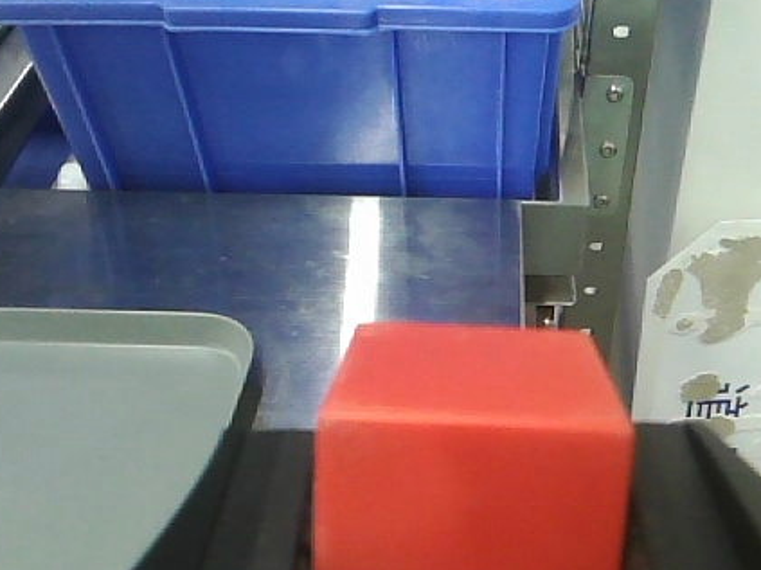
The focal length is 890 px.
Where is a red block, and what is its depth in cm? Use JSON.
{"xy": [475, 445], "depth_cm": 8.3}
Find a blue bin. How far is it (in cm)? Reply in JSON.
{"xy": [384, 63], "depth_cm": 54.0}
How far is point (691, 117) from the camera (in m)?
0.804
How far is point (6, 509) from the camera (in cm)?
38.2
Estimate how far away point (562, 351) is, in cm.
10.5
